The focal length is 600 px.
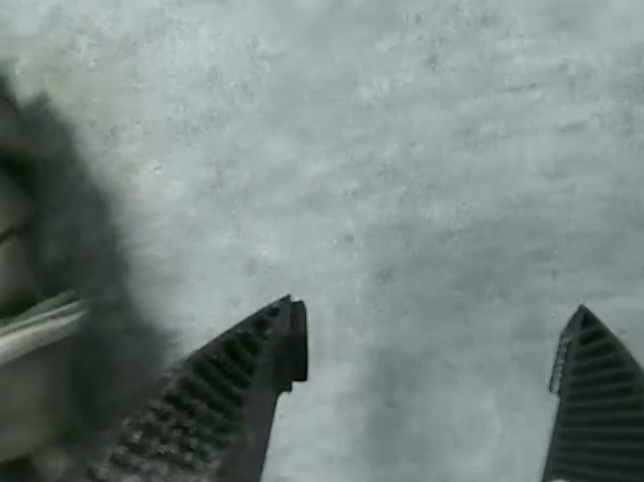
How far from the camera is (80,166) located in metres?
0.17

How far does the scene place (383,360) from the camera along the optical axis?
0.15 m

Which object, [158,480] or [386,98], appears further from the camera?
[386,98]

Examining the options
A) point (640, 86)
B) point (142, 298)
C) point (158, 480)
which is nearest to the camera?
point (158, 480)

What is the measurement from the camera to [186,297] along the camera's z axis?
6.45 inches

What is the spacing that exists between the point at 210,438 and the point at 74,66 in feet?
0.41

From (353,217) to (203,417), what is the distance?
72 millimetres

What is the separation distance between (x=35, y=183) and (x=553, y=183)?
14.2 cm

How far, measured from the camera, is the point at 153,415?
0.318 feet

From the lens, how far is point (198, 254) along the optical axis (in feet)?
0.54

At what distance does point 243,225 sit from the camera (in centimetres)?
16.1

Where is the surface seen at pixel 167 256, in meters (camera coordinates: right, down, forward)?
(-0.042, 0.004, 0.165)

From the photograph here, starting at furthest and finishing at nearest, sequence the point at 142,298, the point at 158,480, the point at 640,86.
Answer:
the point at 142,298 → the point at 640,86 → the point at 158,480

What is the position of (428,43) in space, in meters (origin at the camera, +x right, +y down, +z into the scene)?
(0.027, -0.050, 0.151)

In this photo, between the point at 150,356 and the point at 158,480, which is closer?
the point at 158,480

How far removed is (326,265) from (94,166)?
0.07 metres

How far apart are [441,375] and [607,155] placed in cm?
6.6

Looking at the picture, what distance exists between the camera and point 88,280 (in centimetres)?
17.1

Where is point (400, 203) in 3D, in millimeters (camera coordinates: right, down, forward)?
(20, -10, 151)

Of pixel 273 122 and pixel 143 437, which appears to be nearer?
pixel 143 437

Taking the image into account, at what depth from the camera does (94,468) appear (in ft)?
0.28

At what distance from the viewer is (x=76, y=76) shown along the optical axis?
0.17 m

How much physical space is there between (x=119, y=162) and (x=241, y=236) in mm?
42
